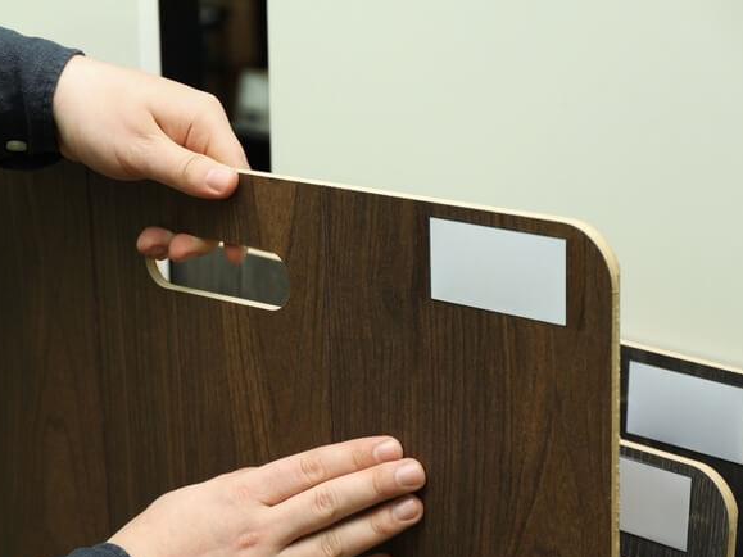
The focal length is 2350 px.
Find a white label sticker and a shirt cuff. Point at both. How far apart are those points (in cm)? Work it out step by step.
White label sticker: pixel (499, 270), depth ≈ 131.8 cm
Shirt cuff: pixel (9, 98), depth ≈ 156.0 cm
Gap across the image ≈ 31.6 cm
Depth gap = 156.0 − 131.8 = 24.2 cm
Distance = √(gap across the image² + depth gap²) = √(31.6² + 24.2²) = 39.8 cm
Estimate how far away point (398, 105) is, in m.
1.676
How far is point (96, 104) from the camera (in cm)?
152.0
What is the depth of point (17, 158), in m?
1.596
